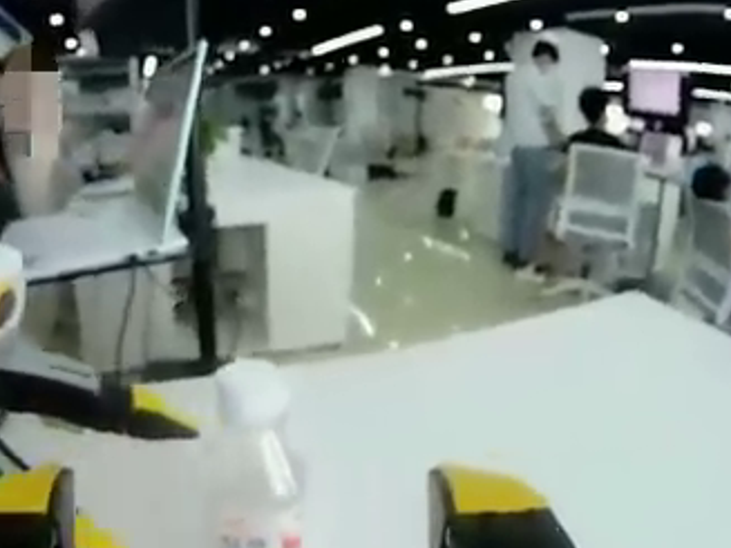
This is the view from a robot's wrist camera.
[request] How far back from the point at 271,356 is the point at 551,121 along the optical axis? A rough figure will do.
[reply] 1.1m.
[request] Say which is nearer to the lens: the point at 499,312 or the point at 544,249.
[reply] The point at 499,312.
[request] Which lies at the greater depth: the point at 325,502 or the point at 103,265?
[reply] The point at 103,265.
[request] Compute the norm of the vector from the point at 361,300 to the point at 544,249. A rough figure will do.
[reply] 1.4m.
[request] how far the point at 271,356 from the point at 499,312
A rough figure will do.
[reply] 1.4m.
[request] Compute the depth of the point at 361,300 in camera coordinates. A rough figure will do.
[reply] 2.8m.
